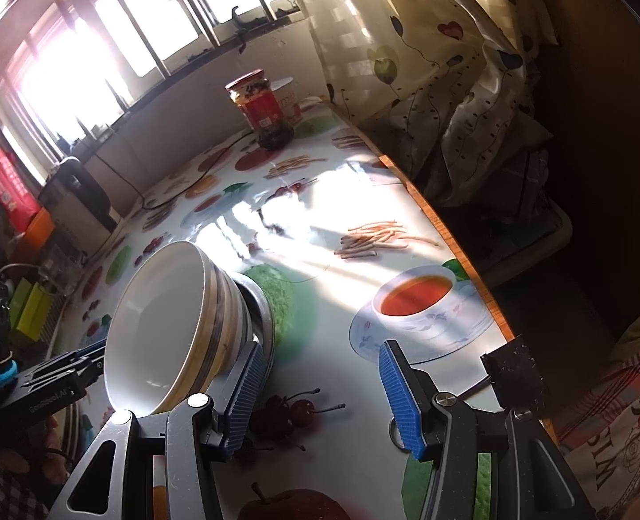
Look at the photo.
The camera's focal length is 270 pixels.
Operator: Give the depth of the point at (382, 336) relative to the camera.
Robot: 6.6 in
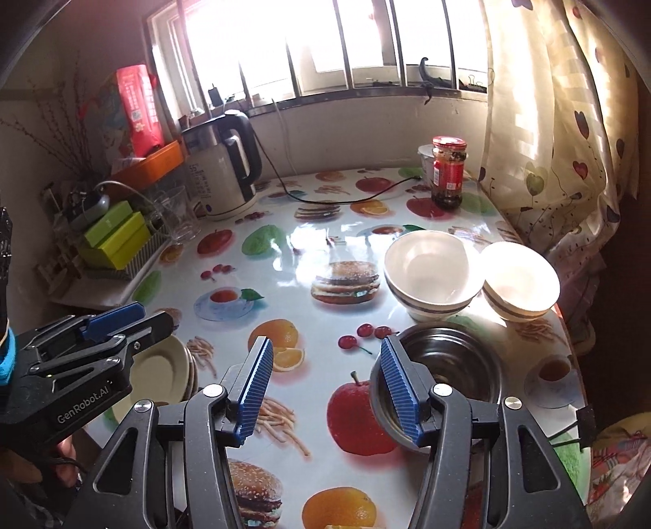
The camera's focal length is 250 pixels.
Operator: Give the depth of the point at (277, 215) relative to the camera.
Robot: 20.1 in
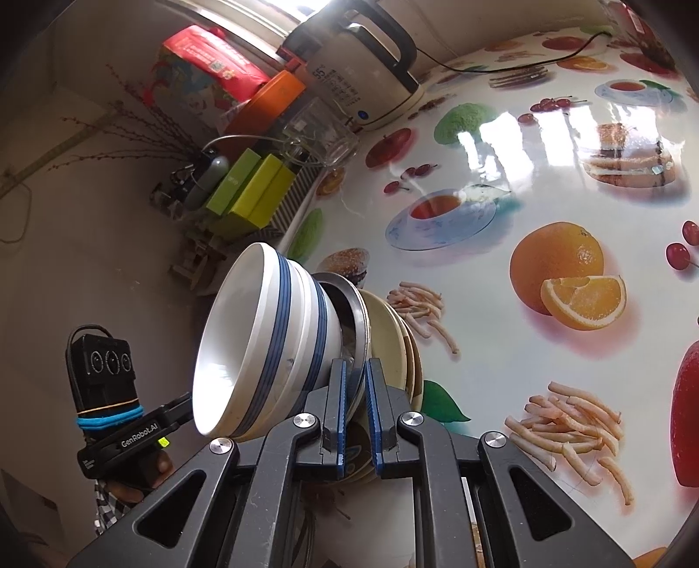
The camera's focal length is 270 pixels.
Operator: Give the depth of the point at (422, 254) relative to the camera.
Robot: 8.3 in
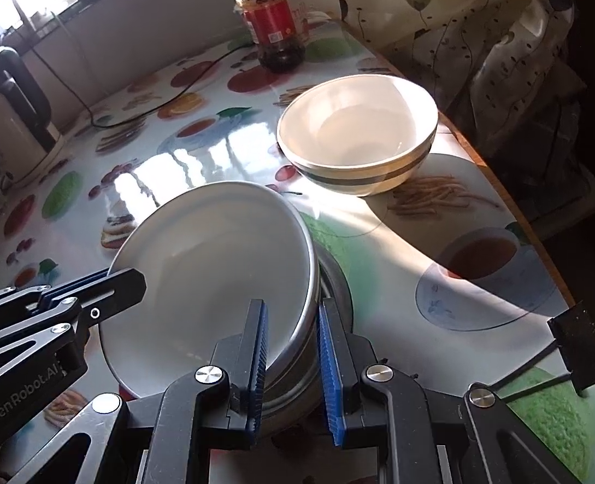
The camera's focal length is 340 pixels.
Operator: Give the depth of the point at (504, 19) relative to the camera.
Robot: 14.7 in
